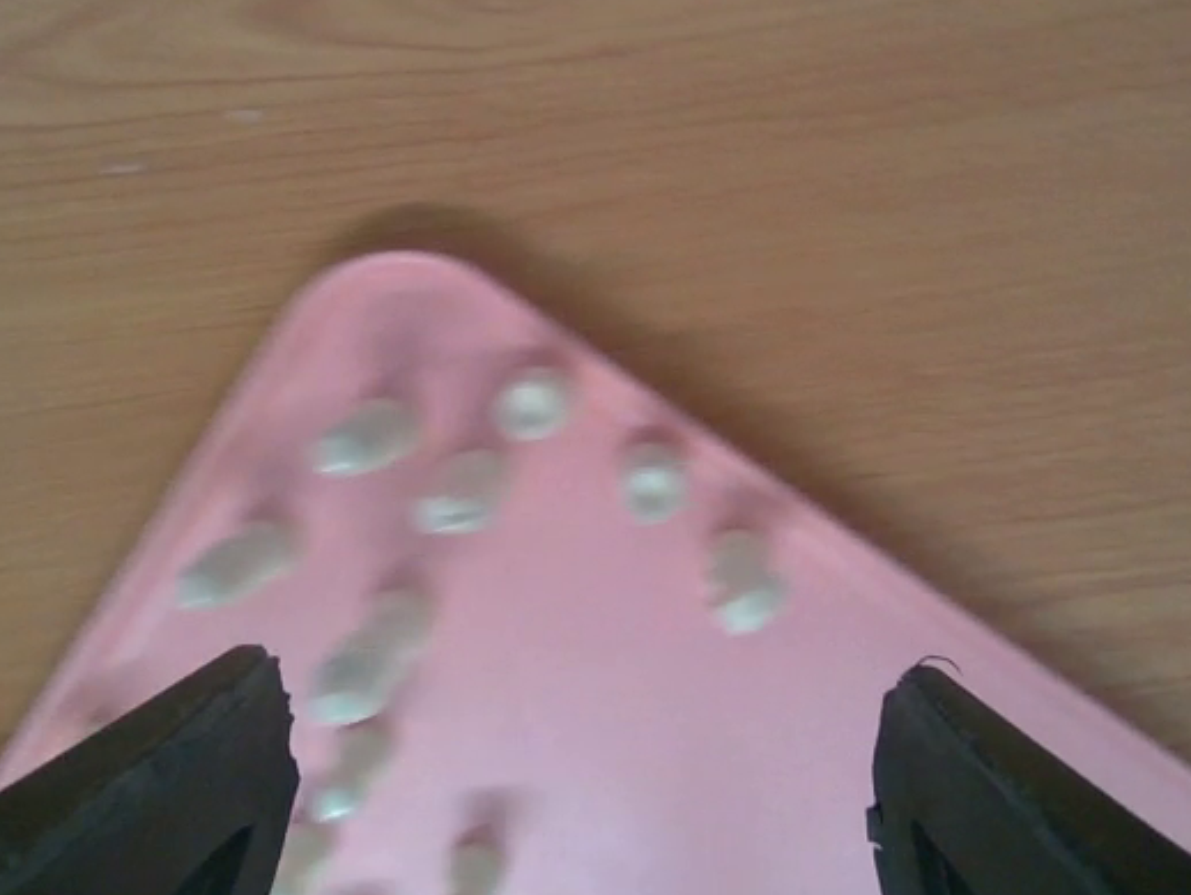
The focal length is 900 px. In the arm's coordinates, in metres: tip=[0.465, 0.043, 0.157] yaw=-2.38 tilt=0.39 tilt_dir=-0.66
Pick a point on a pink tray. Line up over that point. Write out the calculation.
Pink tray: at (667, 765)
Where the gripper would land: (621, 507)
Error right in the image ≈ 0.012 m
Error up in the image ≈ -0.075 m
Image right, in the arm's axes = (cos(yaw), sin(yaw)) = (cos(-2.38), sin(-2.38)) = (-0.724, -0.690)
Image up, in the arm's axes = (-sin(yaw), cos(yaw)) = (0.690, -0.724)
Move = error right × image right + error up × image up = 0.012 × (-0.724, -0.690) + (-0.075) × (0.690, -0.724) = (-0.060, 0.046) m
Goal = tip + move = (0.465, 0.043) + (-0.060, 0.046) = (0.405, 0.089) m
Length of the move = √((-0.060)² + 0.046²) = 0.076 m
Lined up already (within 0.02 m)? 0.076 ≥ 0.02, so no
